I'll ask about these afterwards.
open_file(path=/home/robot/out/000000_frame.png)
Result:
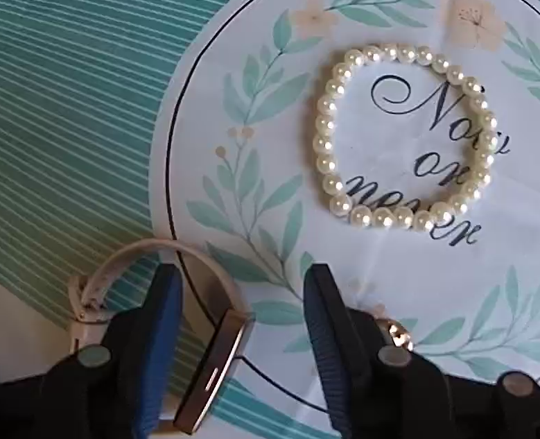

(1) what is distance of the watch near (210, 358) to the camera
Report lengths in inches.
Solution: 4.7
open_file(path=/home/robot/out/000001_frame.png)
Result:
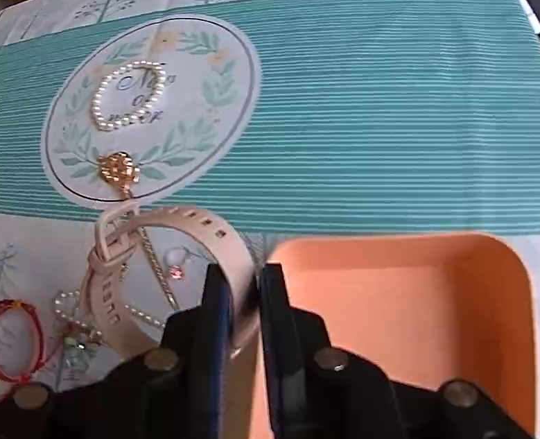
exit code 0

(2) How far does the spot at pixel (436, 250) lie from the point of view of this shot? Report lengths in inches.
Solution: 8.1
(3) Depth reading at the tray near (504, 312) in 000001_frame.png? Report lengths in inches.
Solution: 7.8
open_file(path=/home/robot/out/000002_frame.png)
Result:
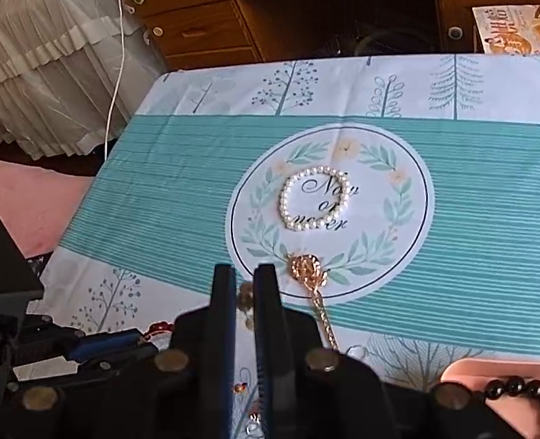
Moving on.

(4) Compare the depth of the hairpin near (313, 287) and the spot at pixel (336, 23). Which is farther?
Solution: spot at pixel (336, 23)
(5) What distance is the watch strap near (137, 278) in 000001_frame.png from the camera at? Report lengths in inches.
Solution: 10.4
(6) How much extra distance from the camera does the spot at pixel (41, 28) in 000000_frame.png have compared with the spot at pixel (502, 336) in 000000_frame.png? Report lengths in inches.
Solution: 1.3
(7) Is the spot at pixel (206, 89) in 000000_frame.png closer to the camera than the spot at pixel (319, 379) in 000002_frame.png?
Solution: No.
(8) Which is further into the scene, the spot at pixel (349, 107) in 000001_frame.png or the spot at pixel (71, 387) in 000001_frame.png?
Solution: spot at pixel (349, 107) in 000001_frame.png
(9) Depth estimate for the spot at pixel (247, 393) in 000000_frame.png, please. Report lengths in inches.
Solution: 5.4
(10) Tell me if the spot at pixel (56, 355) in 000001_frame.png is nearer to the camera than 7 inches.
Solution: No.
